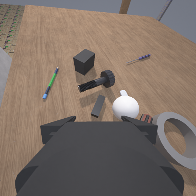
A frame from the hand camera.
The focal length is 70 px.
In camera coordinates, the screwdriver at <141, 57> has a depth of 31.3cm.
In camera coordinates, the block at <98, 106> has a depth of 17.2cm.
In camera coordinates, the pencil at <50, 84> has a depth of 19.4cm.
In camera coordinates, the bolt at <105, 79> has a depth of 19.5cm.
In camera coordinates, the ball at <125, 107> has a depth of 13.8cm.
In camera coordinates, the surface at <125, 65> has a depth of 28.8cm.
